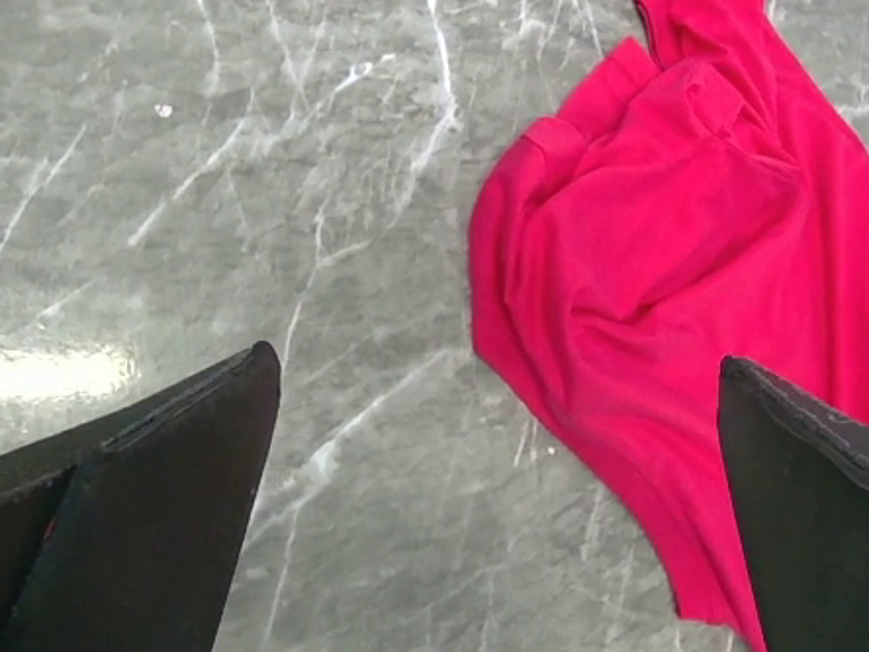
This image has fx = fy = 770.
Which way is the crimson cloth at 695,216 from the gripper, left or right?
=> Right for the crimson cloth at 695,216.
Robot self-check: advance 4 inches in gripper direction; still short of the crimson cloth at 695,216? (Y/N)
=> Y
